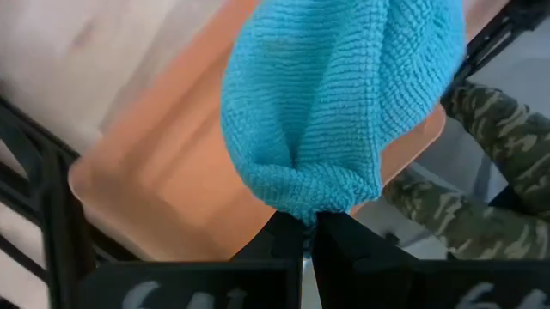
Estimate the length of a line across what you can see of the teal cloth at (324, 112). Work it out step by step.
Real size ≈ 6.8 cm
Edges: (222, 112), (430, 112)
Apparent size = 430 - 222 = 208 px
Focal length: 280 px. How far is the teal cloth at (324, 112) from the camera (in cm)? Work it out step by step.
Distance from the camera = focal length · real size / apparent size = 280 · 6.8 / 208 = 9.2 cm
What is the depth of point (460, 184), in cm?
114.1
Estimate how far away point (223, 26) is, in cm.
25.6
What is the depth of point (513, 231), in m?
0.537
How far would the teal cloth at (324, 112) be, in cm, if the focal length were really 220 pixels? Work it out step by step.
Distance from the camera = focal length · real size / apparent size = 220 · 6.8 / 208 = 7.2 cm
